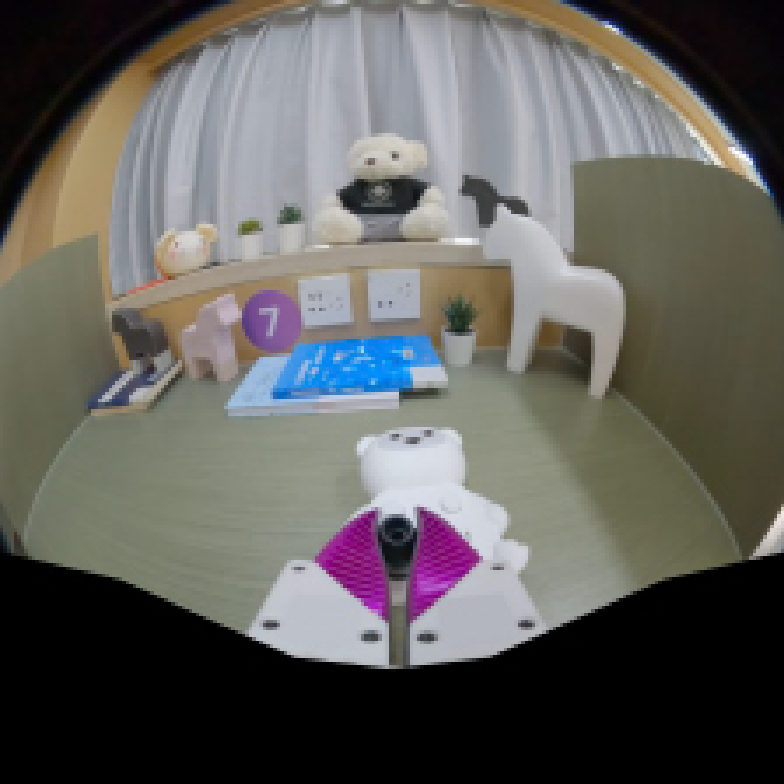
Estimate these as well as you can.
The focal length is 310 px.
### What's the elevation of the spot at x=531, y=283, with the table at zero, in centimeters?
14.8

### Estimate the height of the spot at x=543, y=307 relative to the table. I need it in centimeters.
11.6

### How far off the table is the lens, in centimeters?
21.9

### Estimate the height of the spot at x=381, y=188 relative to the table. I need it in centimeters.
30.2

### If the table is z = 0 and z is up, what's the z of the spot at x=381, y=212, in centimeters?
25.2

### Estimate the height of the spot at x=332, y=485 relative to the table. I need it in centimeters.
0.0

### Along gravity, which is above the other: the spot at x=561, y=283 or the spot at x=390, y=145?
spot at x=390, y=145

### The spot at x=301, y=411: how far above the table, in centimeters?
0.0

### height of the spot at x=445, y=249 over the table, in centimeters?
18.3

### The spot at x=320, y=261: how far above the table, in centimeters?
17.3

